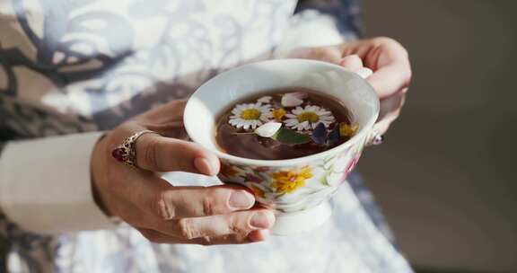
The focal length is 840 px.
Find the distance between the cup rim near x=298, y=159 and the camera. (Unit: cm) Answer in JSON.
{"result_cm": 38.7}
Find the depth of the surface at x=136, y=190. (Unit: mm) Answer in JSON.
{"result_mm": 467}
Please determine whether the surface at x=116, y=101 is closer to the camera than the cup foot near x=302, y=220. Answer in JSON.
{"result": false}
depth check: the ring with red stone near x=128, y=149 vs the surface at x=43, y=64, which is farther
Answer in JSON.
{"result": "surface at x=43, y=64"}
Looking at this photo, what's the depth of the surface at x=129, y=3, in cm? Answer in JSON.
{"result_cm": 52.3}
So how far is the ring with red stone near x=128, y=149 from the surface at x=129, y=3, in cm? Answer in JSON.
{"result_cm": 11.6}
